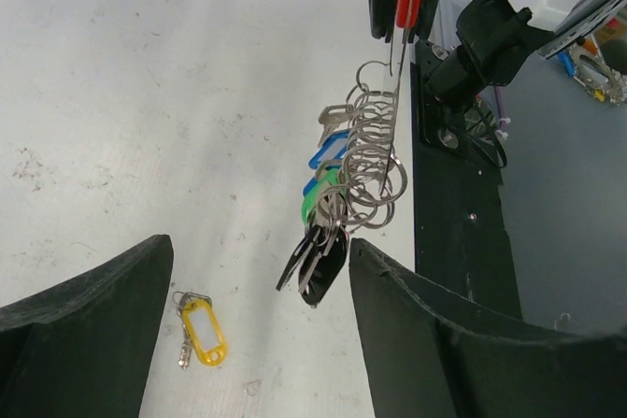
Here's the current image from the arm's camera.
Is 8.3 cm more than the distance from the fingertips to the yellow-tagged key seen at <200, 320>? Answer yes or no.
No
